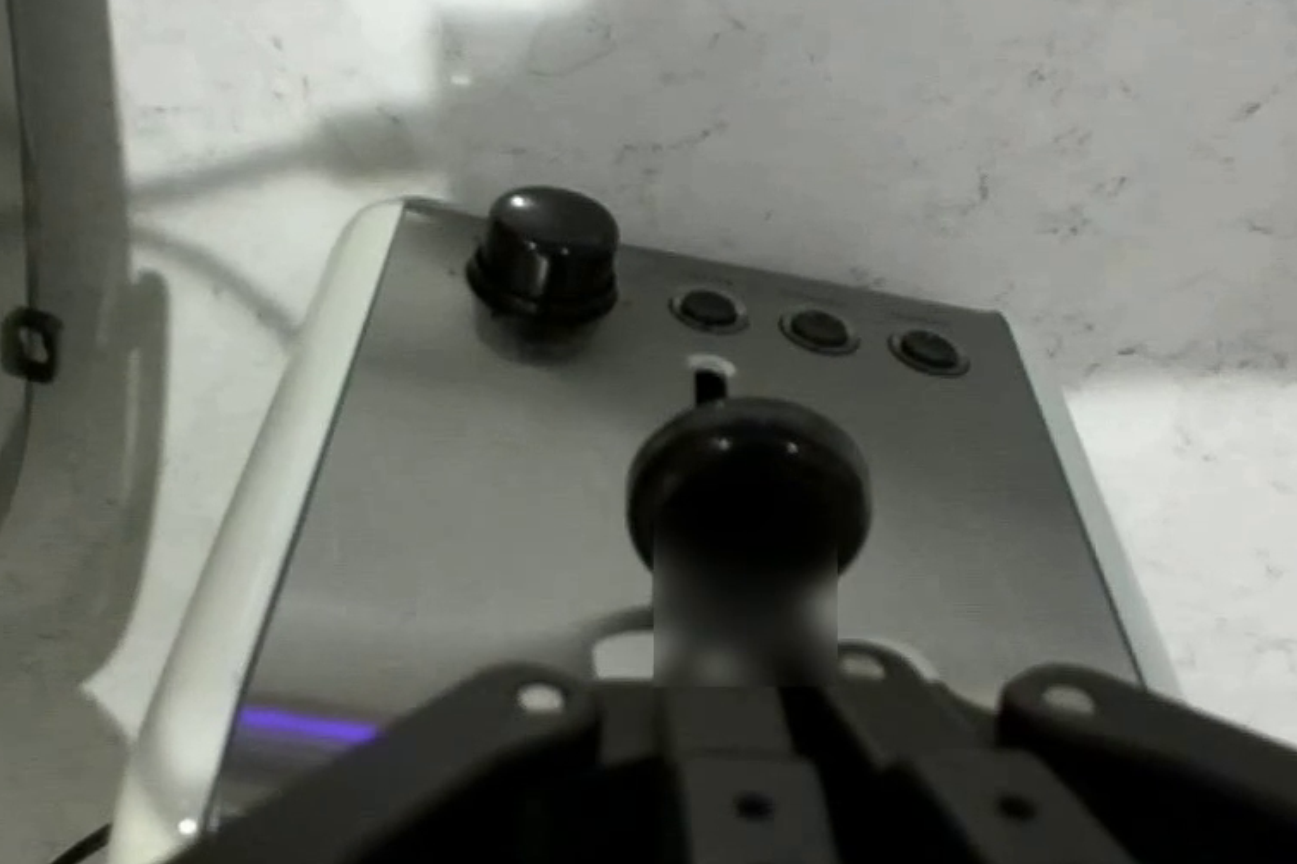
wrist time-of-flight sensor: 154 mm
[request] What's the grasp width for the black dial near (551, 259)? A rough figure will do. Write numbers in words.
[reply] three centimetres
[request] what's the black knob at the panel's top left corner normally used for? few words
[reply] Turning to adjust a setting
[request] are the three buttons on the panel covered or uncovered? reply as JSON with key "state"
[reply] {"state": "uncovered"}
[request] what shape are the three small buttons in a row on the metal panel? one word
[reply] Round
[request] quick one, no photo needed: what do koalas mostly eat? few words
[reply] Eucalyptus leaves
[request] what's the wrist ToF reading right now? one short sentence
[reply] The wrist time-of-flight sensor reads 154 mm.
